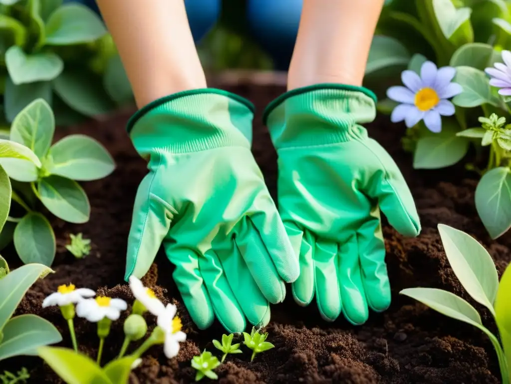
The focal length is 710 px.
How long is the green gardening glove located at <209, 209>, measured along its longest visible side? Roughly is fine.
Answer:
23 cm
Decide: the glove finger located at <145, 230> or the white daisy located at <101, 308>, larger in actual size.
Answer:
the glove finger
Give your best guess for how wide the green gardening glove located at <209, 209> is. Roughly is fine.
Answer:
13 cm
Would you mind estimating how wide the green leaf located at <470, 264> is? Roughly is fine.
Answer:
3 cm
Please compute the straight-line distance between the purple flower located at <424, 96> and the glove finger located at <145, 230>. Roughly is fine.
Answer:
32 cm
